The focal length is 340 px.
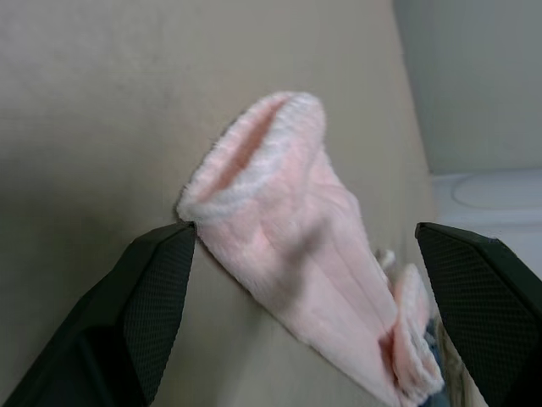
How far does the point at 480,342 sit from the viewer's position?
0.073 metres

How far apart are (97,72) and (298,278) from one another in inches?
4.49

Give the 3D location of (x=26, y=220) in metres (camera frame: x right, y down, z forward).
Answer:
(-0.055, 0.003, 0.074)

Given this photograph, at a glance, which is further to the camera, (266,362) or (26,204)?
(266,362)

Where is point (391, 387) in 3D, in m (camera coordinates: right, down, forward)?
(0.092, 0.139, 0.252)

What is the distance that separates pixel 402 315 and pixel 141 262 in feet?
0.789

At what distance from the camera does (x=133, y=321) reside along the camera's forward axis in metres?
0.061

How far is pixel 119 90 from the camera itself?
0.311 ft

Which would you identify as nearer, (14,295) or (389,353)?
(14,295)

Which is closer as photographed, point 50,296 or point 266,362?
point 50,296

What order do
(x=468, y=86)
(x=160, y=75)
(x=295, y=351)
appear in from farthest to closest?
(x=468, y=86), (x=295, y=351), (x=160, y=75)

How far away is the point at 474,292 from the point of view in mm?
75

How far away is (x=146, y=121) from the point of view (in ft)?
0.332

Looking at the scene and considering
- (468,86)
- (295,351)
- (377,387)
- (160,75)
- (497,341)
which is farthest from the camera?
(468,86)

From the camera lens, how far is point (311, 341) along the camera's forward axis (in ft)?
0.559

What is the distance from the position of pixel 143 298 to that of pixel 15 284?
3.1cm

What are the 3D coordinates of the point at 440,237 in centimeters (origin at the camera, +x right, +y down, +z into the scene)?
(4.6, 0.9, 9.0)

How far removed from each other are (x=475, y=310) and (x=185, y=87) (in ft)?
0.355

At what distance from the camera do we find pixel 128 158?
0.095 meters

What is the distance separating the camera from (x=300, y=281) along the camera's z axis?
0.158 m

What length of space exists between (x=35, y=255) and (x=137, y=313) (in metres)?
0.032

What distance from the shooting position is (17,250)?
71 mm
